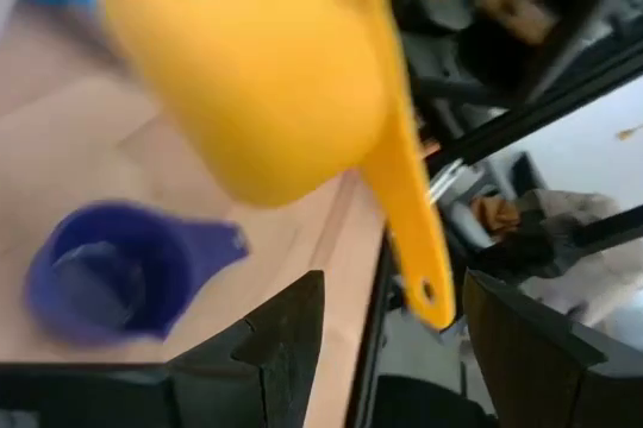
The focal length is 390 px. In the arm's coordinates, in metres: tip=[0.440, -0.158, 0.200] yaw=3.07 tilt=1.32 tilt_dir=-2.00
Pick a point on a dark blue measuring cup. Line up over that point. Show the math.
Dark blue measuring cup: pixel (128, 259)
Spot straight below the gripper: (64, 422)
Offset right in the picture: about -0.013 m (measured parallel to the ground, though from here the point appears right of the landing spot)
Offset up in the picture: about 0.094 m
Picture right, in the arm's axes = (cos(yaw), sin(yaw)) = (cos(3.07), sin(3.07)) = (-0.997, 0.072)
Picture up, in the arm's axes = (-sin(yaw), cos(yaw)) = (-0.072, -0.997)
Move = offset right * picture right + offset up * picture up = -0.013 * (-0.997, 0.072) + 0.094 * (-0.072, -0.997) = (0.006, -0.095) m
New position = tip + move = (0.440, -0.158) + (0.006, -0.095) = (0.446, -0.253) m
Distance to move = sqrt(0.006^2 + (-0.095)^2) = 0.095 m
Lined up to begin with (within 0.02 m)? 0.095 >= 0.02, so no
